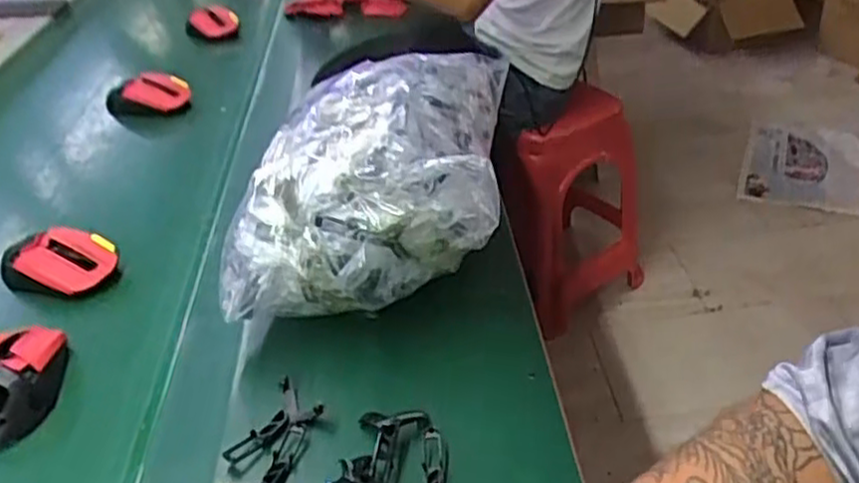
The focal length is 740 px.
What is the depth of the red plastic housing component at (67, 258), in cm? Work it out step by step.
Edge pixels: (3, 255), (120, 273)
Actual size ≈ 10.9 cm
Size in the image = √((120 − 3)² + (273 − 255)²) = 118 px
Distance = focal length × actual size / size in the image = 740 × 10.9 / 118 = 68.4 cm
